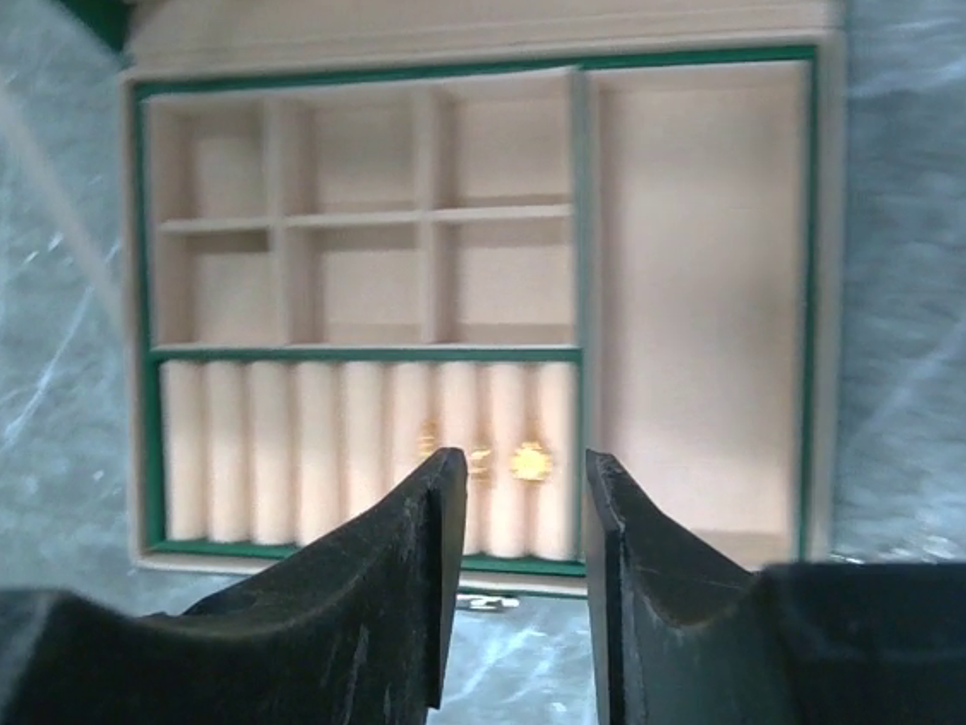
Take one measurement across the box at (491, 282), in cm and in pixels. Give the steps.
Physical size ≈ 22.7 cm
Opposite edges: (131, 282), (838, 282)
Size in pixels = 838 − 131 = 707 px
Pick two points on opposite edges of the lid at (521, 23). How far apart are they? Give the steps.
Physical size ≈ 22.9 cm
Opposite edges: (84, 23), (838, 23)
Size in pixels = 838 − 84 = 754 px
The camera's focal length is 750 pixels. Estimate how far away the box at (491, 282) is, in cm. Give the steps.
Depth = focal length × physical size ÷ size in pixels = 750 × 22.7 ÷ 707 = 24.1 cm
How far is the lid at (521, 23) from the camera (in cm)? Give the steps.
Depth = focal length × physical size ÷ size in pixels = 750 × 22.9 ÷ 754 = 22.8 cm
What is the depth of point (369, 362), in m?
0.239
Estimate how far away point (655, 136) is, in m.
0.232
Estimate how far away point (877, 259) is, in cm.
26.4
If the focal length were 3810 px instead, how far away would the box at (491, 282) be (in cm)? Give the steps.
Depth = focal length × physical size ÷ size in pixels = 3810 × 22.7 ÷ 707 = 122.3 cm
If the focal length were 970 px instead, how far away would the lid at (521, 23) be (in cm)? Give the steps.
Depth = focal length × physical size ÷ size in pixels = 970 × 22.9 ÷ 754 = 29.5 cm
